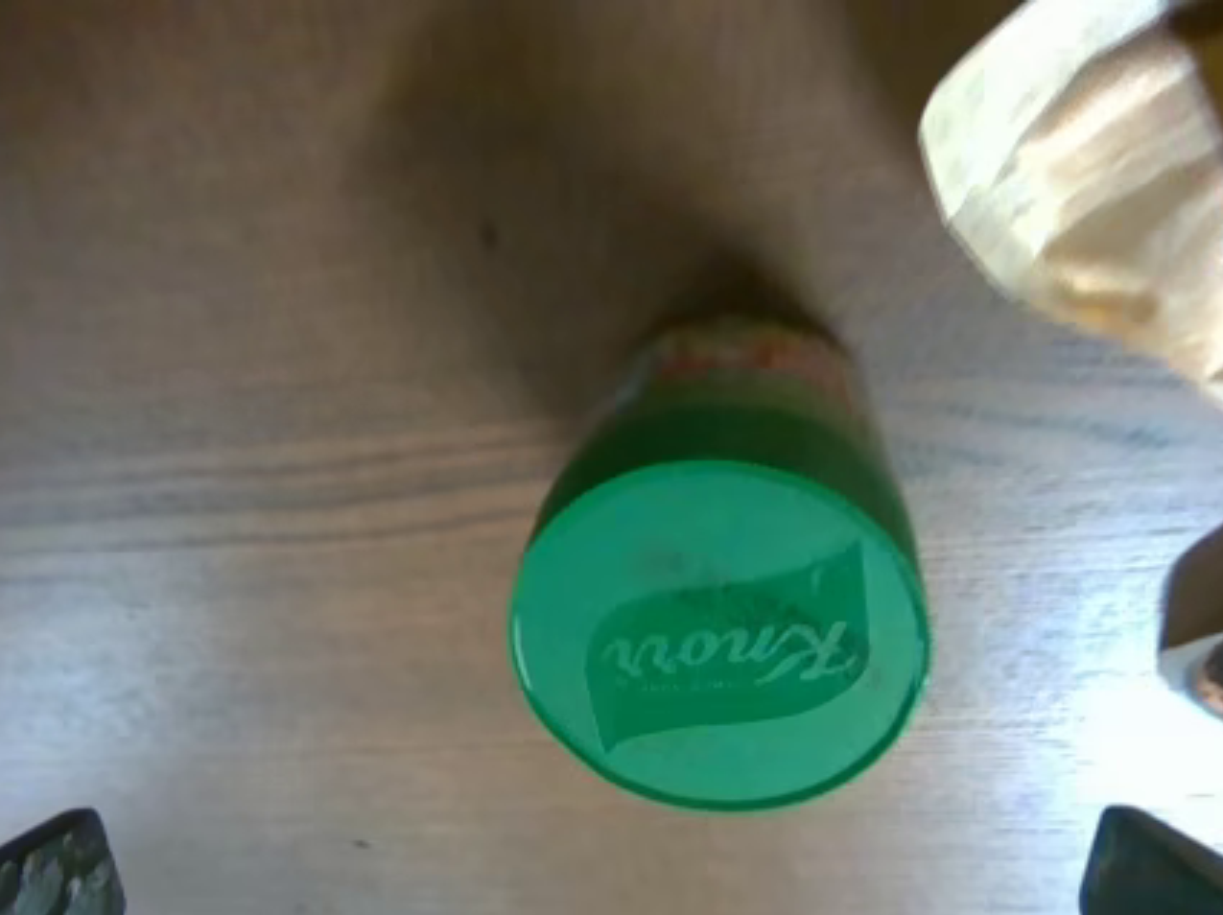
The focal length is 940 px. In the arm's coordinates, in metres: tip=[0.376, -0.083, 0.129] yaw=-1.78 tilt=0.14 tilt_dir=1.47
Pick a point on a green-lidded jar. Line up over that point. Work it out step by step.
Green-lidded jar: at (715, 622)
Going straight down, the gripper lands at: (659, 596)
Gap right in the image ≈ 0.009 m
Gap up in the image ≈ -0.003 m
Image right, in the arm's axes = (cos(yaw), sin(yaw)) = (cos(-1.78), sin(-1.78)) = (-0.208, -0.978)
Image up, in the arm's axes = (-sin(yaw), cos(yaw)) = (0.978, -0.208)
Move = gap right · image right + gap up · image up = 0.009 · (-0.208, -0.978) + (-0.003) · (0.978, -0.208) = (-0.005, -0.008) m
Target = tip + move = (0.376, -0.083) + (-0.005, -0.008) = (0.371, -0.091) m
Distance to move = √((-0.005)² + (-0.008)²) = 0.009 m
Lined up to begin with (within 0.02 m)? 0.009 < 0.02, so yes
